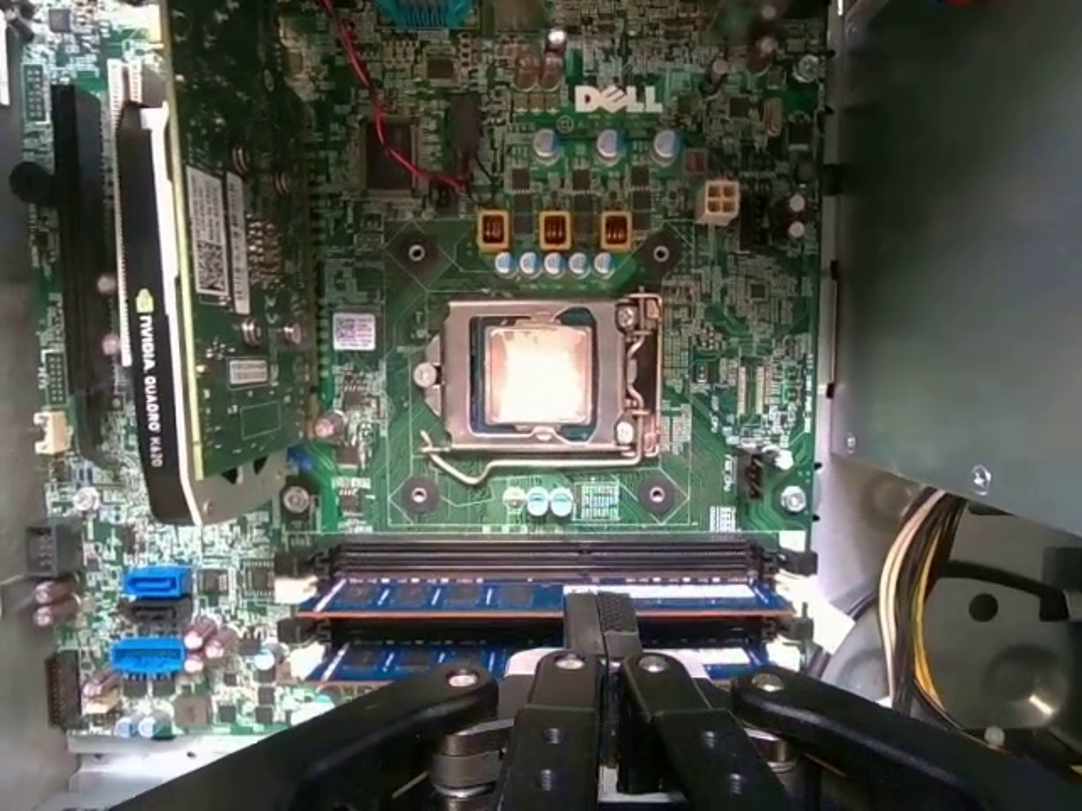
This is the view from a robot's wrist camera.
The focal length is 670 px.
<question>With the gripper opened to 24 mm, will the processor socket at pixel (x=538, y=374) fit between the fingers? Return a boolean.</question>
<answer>False</answer>
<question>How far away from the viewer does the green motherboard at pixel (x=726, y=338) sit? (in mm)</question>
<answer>About 209 mm.</answer>
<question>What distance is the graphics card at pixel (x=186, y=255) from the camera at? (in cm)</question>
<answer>About 13.4 cm.</answer>
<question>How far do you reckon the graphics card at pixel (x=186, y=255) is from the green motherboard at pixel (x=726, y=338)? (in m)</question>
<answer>About 0.149 m.</answer>
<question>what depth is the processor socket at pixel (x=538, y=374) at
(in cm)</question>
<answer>About 20.4 cm.</answer>
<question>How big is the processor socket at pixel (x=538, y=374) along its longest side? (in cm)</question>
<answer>About 7.3 cm.</answer>
